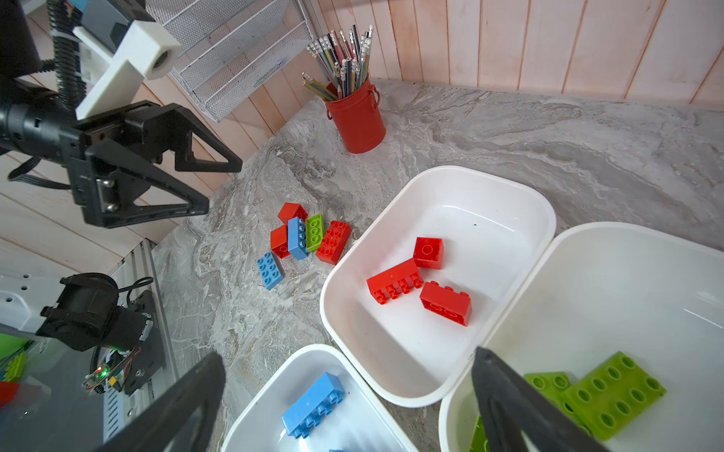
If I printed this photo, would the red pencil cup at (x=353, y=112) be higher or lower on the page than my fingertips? higher
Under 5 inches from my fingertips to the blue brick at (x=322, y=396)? no
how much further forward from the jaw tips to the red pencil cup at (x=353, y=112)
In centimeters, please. around 43.3 centimeters
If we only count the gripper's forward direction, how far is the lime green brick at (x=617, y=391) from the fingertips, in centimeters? around 5.5 centimeters
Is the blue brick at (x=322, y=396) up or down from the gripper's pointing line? down
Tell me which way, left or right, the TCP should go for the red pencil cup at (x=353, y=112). right
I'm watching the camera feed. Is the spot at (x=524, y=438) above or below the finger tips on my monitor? below
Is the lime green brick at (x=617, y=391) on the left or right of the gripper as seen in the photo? right
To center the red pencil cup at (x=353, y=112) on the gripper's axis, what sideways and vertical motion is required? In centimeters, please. 2.0 centimeters right, 4.5 centimeters up
